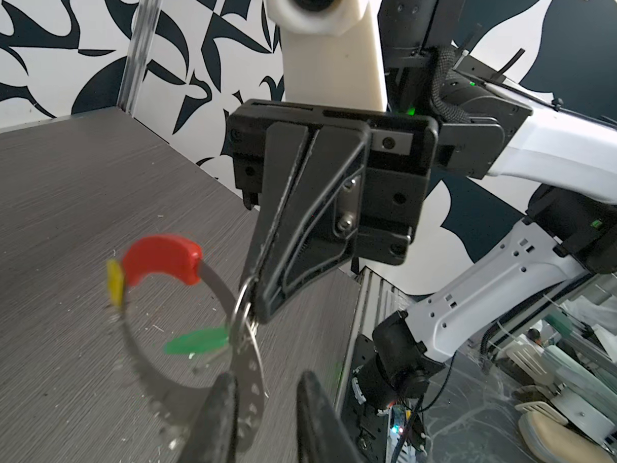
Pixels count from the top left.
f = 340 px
farther from lens, point (201, 92) or point (50, 394) - Point (201, 92).
camera range to point (93, 238) - 19 inches.
closest to lens, point (602, 39) or point (602, 425) - Point (602, 39).
point (377, 203) distance from viewpoint - 7 inches.
